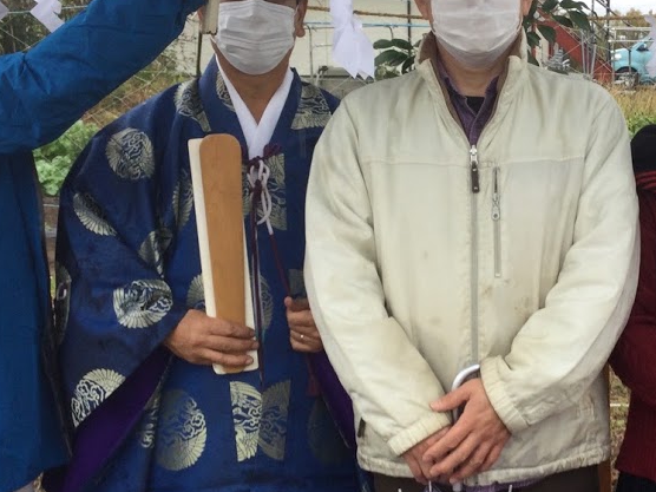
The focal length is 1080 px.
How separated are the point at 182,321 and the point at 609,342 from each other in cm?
85

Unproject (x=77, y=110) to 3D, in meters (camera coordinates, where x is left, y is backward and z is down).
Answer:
(0.47, -2.11, -0.25)

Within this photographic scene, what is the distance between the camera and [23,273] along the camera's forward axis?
90.1 inches

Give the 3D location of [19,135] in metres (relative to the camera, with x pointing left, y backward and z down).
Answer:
(0.57, -2.11, -0.21)

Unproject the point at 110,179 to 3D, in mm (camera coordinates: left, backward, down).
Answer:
(447, -2321, -137)

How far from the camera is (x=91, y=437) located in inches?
90.0

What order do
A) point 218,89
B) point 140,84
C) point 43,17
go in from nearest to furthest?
point 218,89
point 43,17
point 140,84

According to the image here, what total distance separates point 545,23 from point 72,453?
2.25 meters

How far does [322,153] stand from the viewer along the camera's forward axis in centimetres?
219

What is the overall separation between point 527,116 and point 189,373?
0.87m

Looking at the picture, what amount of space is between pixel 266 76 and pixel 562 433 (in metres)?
1.00

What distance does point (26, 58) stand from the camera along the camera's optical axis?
82.0 inches

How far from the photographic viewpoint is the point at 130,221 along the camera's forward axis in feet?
7.57

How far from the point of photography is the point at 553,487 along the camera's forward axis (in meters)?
2.10

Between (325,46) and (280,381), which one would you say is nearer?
(280,381)

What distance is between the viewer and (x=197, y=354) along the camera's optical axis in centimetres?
220

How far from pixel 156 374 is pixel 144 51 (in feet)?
2.15

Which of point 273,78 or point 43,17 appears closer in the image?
point 273,78

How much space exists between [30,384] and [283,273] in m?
0.55

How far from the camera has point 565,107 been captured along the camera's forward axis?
2.13 meters

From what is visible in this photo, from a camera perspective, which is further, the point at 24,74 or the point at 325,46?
the point at 325,46

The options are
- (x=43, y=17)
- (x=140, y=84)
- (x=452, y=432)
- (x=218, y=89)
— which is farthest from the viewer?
(x=140, y=84)

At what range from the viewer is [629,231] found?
201 centimetres
